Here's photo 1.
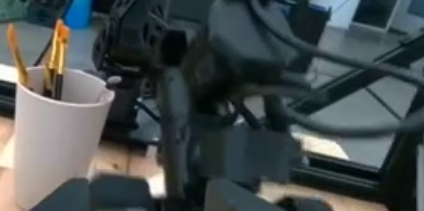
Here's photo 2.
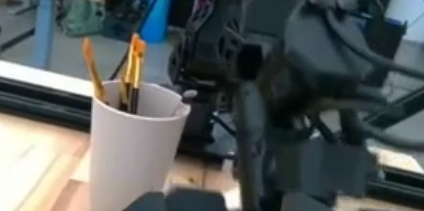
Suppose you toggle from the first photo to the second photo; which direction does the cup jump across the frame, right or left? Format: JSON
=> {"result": "right"}
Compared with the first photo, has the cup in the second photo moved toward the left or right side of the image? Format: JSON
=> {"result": "right"}
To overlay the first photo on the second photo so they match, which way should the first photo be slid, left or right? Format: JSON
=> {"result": "right"}
